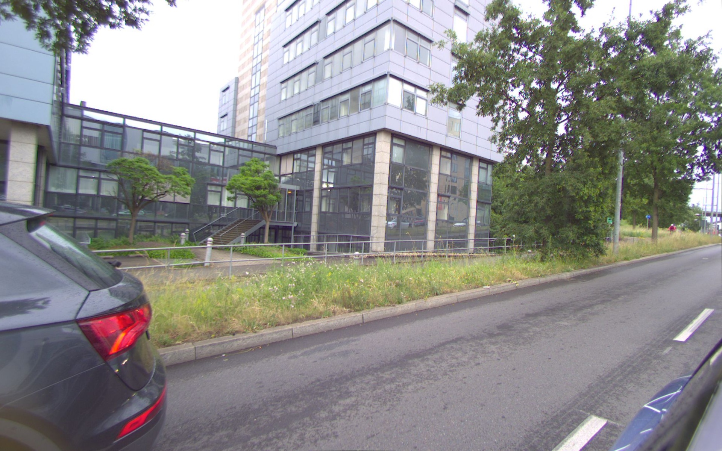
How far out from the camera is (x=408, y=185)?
25.9 m

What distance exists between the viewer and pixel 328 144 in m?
29.2

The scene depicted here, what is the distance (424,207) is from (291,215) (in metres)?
14.8

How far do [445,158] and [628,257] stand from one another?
1607 centimetres

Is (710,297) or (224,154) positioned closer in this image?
(710,297)

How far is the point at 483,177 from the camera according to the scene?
31329 millimetres

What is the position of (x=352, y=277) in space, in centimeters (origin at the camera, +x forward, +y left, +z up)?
(752, 7, -110)

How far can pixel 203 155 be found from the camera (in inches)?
1234

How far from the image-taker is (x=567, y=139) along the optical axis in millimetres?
13051

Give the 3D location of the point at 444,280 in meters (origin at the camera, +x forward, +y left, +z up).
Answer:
(7.86, -1.87, -1.19)

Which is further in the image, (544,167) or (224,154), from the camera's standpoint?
(224,154)

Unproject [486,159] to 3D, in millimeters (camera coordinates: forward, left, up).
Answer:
(31215, -10857, 4990)

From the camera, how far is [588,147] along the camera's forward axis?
495 inches

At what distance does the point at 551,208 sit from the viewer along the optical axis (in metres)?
12.3

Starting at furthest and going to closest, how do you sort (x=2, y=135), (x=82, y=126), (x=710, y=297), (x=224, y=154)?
(x=224, y=154)
(x=82, y=126)
(x=2, y=135)
(x=710, y=297)

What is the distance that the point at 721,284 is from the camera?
9.50 m

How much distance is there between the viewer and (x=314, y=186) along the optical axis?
30300 mm

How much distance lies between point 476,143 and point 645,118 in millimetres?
18055

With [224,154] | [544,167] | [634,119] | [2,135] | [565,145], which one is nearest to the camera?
[634,119]

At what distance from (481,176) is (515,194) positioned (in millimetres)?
18742

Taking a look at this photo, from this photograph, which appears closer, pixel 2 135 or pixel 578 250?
pixel 578 250

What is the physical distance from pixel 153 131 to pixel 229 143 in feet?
19.5

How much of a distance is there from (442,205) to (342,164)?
8.35m
